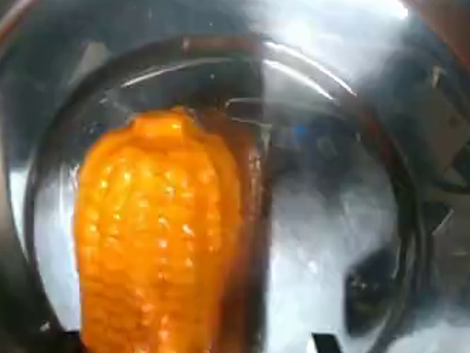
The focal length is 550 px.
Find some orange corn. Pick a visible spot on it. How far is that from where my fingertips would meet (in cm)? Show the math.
Where the fingertips would meet: at (198, 350), depth ≈ 15.6 cm
Orange corn: at (156, 268), depth ≈ 13.9 cm
Forward = object depth - fingertip depth = 13.9 - 15.6 = -1.7 cm
Right of the fingertips ≈ -1.0 cm
Down from the fingertips ≈ -2.7 cm
Straight-line distance = √(forward² + right² + down²) = √((-1.7)² + (-1.0)² + (-2.7)²) = 3.3 cm
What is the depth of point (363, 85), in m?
0.165
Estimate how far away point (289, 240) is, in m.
0.173
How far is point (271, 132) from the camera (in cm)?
17.0
